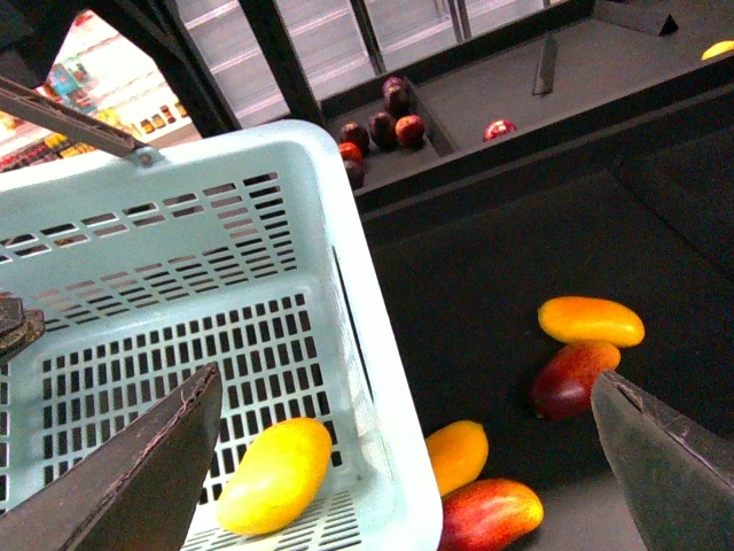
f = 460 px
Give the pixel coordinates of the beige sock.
There isn't a beige sock in this view.
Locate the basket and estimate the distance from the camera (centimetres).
(288,144), 31 cm
